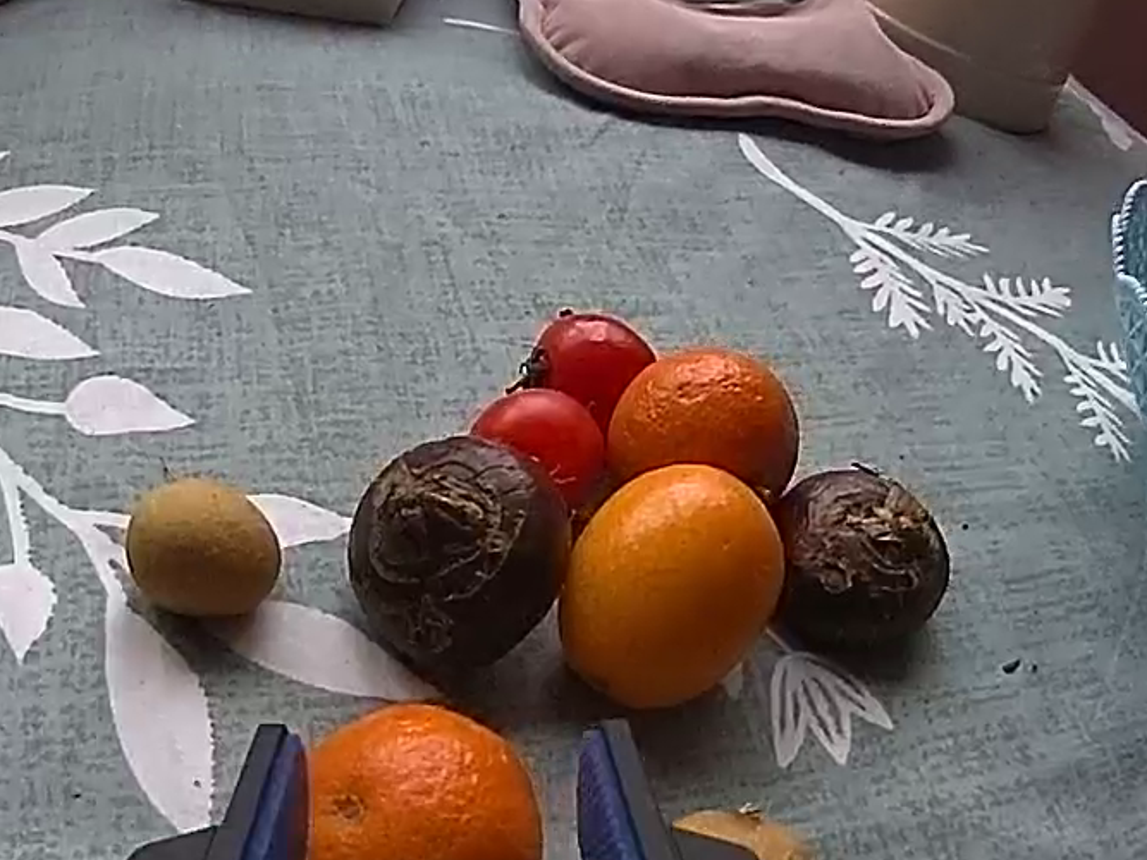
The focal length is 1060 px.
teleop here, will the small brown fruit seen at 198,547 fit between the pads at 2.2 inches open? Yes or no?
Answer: yes
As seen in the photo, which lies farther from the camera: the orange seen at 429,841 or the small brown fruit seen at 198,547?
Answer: In this photo, of the orange seen at 429,841 and the small brown fruit seen at 198,547, the more distant one is the small brown fruit.
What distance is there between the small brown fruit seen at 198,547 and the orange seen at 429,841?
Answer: The Euclidean distance from the small brown fruit seen at 198,547 to the orange seen at 429,841 measures 3.0 inches.
